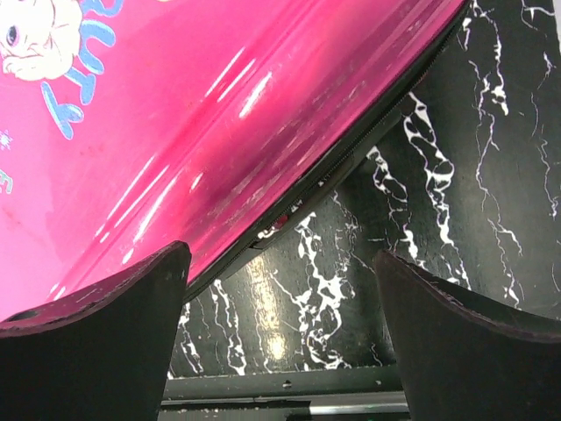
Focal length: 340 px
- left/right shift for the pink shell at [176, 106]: Left 45 mm.
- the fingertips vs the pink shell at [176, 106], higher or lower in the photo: Lower.
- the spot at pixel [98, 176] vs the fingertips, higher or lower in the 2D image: Higher.
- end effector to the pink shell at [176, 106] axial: 50 mm.
